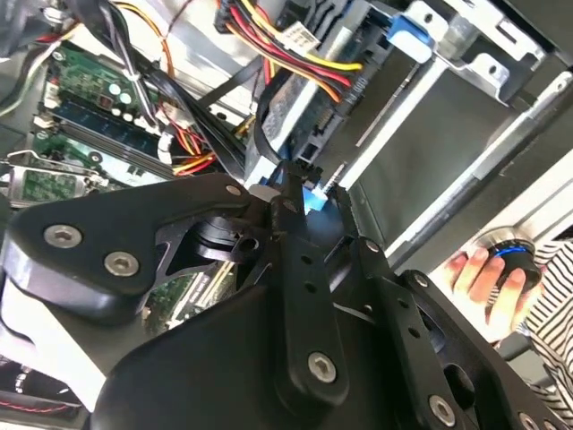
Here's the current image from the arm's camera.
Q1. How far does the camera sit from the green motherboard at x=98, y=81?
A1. Around 272 mm

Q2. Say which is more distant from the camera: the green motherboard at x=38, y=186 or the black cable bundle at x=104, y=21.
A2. The green motherboard

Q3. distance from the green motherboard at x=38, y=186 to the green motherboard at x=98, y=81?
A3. Around 125 mm

